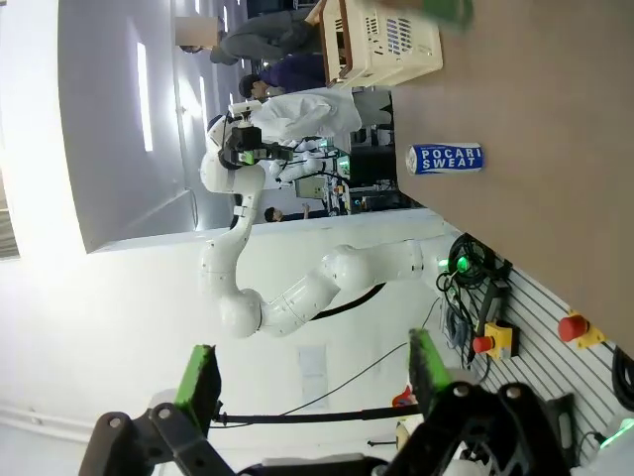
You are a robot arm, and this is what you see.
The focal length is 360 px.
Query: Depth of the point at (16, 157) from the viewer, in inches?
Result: 66.5 inches
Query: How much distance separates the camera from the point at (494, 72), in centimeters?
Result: 47.6 centimeters
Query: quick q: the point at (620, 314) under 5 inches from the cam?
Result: no
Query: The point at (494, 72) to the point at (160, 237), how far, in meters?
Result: 2.120 meters
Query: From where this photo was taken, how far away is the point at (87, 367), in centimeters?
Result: 215.0 centimeters
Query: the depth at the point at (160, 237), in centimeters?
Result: 214.3 centimeters
